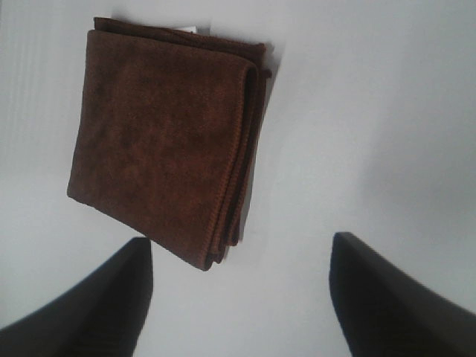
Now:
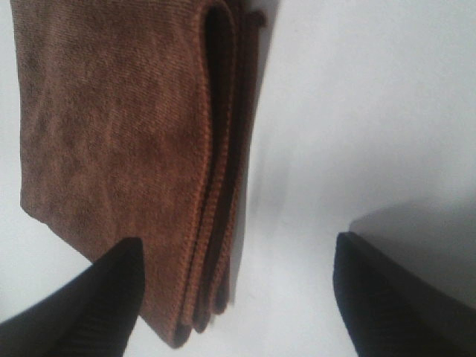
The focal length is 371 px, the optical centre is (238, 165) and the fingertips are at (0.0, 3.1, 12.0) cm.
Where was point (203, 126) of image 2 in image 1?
[236, 127]
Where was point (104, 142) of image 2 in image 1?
[159, 141]
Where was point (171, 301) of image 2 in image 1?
[204, 237]
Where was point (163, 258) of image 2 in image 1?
[199, 211]
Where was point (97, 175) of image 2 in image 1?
[148, 164]
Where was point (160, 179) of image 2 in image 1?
[200, 161]
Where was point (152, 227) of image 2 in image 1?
[191, 193]
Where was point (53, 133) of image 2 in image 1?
[112, 138]
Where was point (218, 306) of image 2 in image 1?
[233, 239]
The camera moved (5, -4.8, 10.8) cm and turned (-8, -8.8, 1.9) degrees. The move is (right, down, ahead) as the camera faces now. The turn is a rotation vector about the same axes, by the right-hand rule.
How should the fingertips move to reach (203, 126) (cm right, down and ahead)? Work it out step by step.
In image 1: (236, 127)
Lens distortion: small
Corrected for the turn = (236, 127) rotated by (8, 8.8, -1.9) degrees = (292, 72)
Parallax in x = 292 − 203 = 89 px
Pixels from centre = 292 − 238 = 54 px
Depth = (focal length × move right − pixels from centre × move ahead) / parallax = (371 × 5 − 54 × 10.8) / 89 = (1855 − 583.2) / 89 = 1271.8 / 89 = 14.3 cm
Right of the camera = (x − centre x) × depth / focal length = (203 − 238) × 14.3 / 371 = -1.3 cm
Down from the camera = (y − centre y) × depth / focal length = (126 − 165) × 14.3 / 371 = -1.5 cm
From the fingertips = (right, down, depth) − fingertips = (-1.3, -1.5, 14.3) − (0.0, 3.1, 12.0) = (-1.3, -4.6, 2.3) cm
Between the fingers? no
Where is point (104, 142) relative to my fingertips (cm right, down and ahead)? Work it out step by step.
In image 1: (159, 141)
Lens distortion: small
Corrected for the turn = (159, 141) rotated by (8, 8.8, -1.9) degrees = (215, 91)
Parallax in x = 215 − 104 = 111 px
Pixels from centre = 215 − 238 = -23 px
Depth = (focal length × move right − pixels from centre × move ahead) / parallax = (371 × 5 − (-23) × 10.8) / 111 = (1855 − (-248.4)) / 111 = 2103.4 / 111 = 18.9 cm
Right of the camera = (x − centre x) × depth / focal length = (104 − 238) × 18.9 / 371 = -6.8 cm
Down from the camera = (y − centre y) × depth / focal length = (142 − 165) × 18.9 / 371 = -1.2 cm
From the fingertips = (right, down, depth) − fingertips = (-6.8, -1.2, 18.9) − (0.0, 3.1, 12.0) = (-6.8, -4.3, 6.9) cm
Between the fingers? no
